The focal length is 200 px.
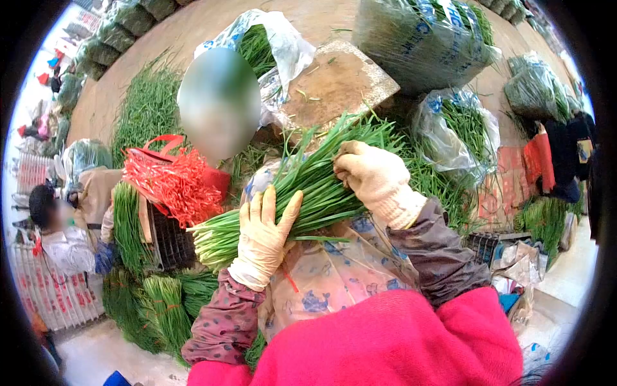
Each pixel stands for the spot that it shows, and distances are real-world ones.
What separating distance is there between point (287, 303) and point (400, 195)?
25.0 cm

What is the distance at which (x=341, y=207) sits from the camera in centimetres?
33.9

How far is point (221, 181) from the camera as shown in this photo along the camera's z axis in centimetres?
81.2

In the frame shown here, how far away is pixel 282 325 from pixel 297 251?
0.150 meters

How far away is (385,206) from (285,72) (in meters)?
0.576

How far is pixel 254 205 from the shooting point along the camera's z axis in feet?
1.080

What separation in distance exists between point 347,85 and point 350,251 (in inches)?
21.35

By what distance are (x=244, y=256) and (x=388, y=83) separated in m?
0.698

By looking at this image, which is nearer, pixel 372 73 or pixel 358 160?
pixel 358 160

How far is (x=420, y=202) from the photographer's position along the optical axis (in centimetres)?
23.9

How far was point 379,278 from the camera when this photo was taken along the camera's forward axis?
29.4cm

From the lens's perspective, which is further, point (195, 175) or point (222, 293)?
point (195, 175)

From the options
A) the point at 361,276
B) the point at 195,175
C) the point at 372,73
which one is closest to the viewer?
the point at 361,276

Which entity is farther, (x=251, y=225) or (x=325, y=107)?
(x=325, y=107)

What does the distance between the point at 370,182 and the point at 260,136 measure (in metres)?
0.749

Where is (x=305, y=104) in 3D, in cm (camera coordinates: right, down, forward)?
(0.8, -30.1, 60.5)

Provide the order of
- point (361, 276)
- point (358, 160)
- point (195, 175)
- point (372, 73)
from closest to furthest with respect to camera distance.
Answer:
point (358, 160) < point (361, 276) < point (195, 175) < point (372, 73)

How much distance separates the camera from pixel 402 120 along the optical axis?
0.760 metres

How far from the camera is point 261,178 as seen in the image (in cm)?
42.7

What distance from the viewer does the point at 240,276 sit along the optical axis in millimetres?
283

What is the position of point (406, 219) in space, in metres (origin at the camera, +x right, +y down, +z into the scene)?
(0.138, 0.033, 0.236)

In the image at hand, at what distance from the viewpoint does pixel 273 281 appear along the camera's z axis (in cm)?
35.0

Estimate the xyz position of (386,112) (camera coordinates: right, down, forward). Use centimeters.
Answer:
(39.4, -39.0, 81.1)
